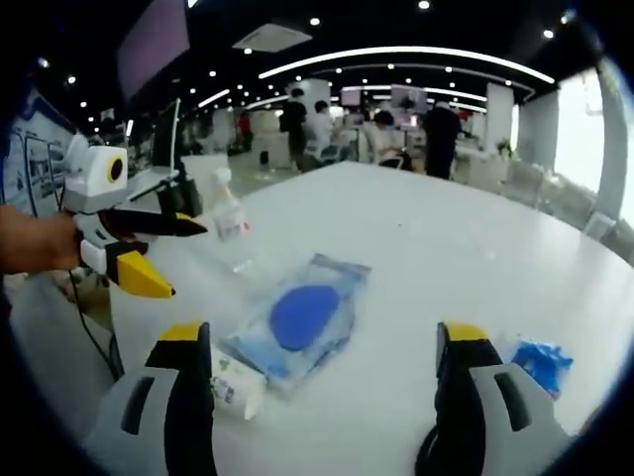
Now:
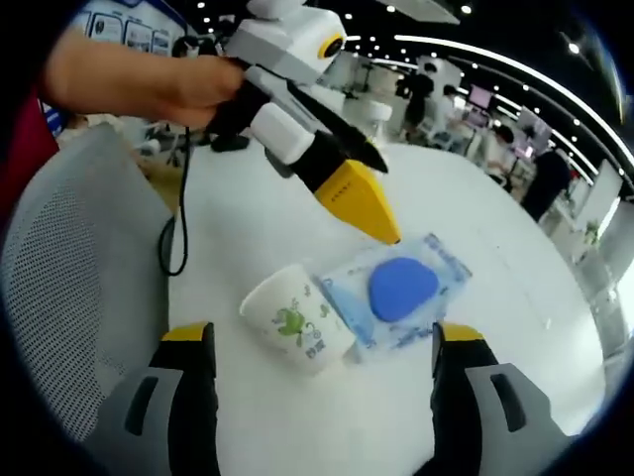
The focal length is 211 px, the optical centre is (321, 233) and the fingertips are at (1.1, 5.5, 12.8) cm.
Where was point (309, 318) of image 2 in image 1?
[214, 374]
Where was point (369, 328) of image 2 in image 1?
[281, 362]
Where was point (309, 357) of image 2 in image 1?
[229, 403]
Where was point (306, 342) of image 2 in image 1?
[221, 392]
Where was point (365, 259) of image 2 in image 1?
[261, 306]
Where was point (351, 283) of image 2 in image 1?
[254, 331]
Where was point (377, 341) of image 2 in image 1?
[292, 370]
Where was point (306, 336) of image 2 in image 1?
[218, 388]
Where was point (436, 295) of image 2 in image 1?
[340, 304]
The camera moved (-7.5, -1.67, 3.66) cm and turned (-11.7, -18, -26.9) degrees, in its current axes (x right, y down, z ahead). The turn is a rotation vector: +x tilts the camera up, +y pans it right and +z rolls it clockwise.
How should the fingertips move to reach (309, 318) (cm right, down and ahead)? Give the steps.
Same point in image 1: (214, 374)
Lens distortion: too large to triangulate
Depth by eye ≈ 14.5 cm
Right of the camera ≈ -0.9 cm
Down from the camera ≈ 6.2 cm
From the fingertips = (right, down, depth) − fingertips = (-0.9, 6.2, 14.5) − (1.1, 5.5, 12.8) = (-2.0, 0.7, 1.7) cm
Between the fingers? no
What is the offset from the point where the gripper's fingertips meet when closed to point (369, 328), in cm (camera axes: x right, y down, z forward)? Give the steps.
Same point in image 1: (281, 362)
Lens distortion: too large to triangulate
Depth by eye ≈ 19.5 cm
Right of the camera ≈ 4.8 cm
Down from the camera ≈ 9.7 cm
From the fingertips = (right, down, depth) − fingertips = (4.8, 9.7, 19.5) − (1.1, 5.5, 12.8) = (3.7, 4.2, 6.7) cm
Between the fingers? no
